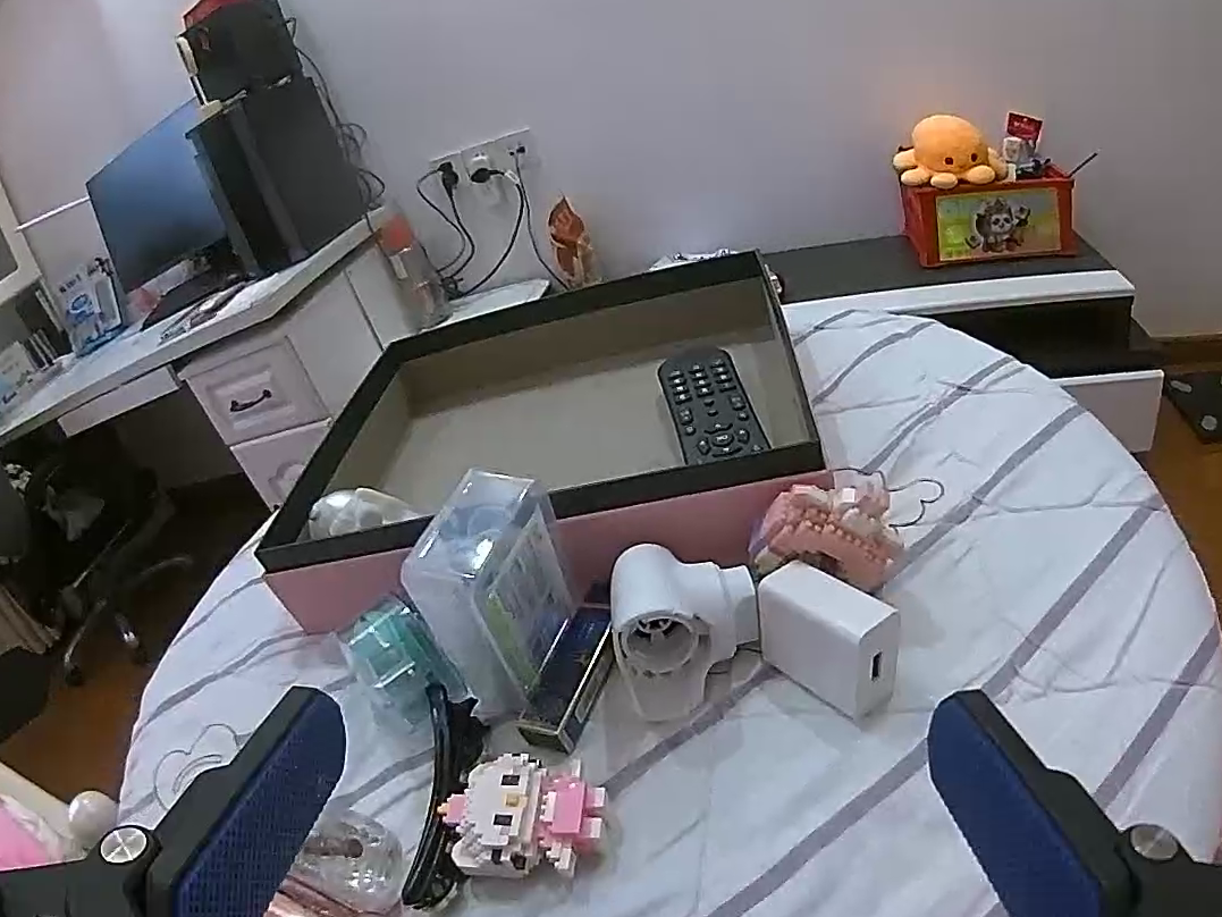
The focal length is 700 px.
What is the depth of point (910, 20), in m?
1.034
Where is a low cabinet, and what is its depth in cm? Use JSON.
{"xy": [985, 289], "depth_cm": 104.7}
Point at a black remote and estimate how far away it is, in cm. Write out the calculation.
Location: (709, 405)
Edges: (671, 418), (748, 393)
Apparent size = √((748 - 671)² + (418 - 393)²) = 81 px
Actual size ≈ 4.3 cm
Depth = focal length · actual size / apparent size = 700 · 4.3 / 81 = 37.2 cm
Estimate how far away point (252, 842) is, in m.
0.074
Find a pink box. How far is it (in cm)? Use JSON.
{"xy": [701, 516], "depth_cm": 27.9}
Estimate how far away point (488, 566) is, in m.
0.224
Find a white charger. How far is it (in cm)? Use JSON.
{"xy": [832, 636], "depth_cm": 21.8}
